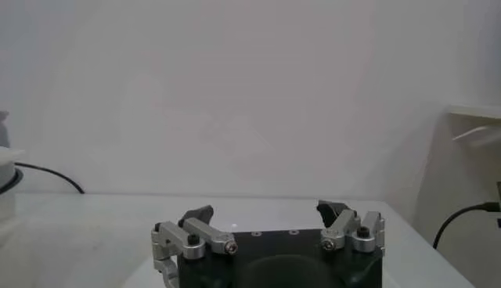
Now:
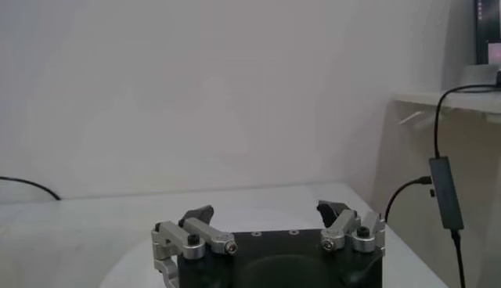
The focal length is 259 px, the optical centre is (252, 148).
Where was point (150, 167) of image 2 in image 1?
[176, 168]
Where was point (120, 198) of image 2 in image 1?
[142, 197]
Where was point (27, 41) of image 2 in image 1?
[67, 31]
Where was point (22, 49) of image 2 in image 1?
[62, 39]
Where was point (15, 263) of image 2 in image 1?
[33, 256]
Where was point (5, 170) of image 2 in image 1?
[34, 158]
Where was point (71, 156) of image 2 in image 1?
[98, 150]
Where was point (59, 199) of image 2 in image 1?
[83, 192]
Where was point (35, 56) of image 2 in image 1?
[74, 47]
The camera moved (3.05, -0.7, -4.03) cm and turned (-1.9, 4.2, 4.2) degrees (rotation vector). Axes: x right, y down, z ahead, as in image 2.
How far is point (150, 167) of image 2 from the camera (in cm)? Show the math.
In image 1: (176, 168)
Lens distortion: small
With the camera's turn undone = (176, 168) rotated by (1.9, -4.2, -4.2) degrees = (157, 166)
Disparity in x = 157 - 150 = 7 px, too small to triangulate
Estimated depth ≈ 63.4 cm
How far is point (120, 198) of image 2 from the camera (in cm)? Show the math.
In image 1: (142, 197)
Lens distortion: small
With the camera's turn undone = (142, 197) rotated by (1.9, -4.2, -4.2) degrees = (123, 199)
Disparity in x = 123 - 120 = 3 px, too small to triangulate
Estimated depth ≈ 63.9 cm
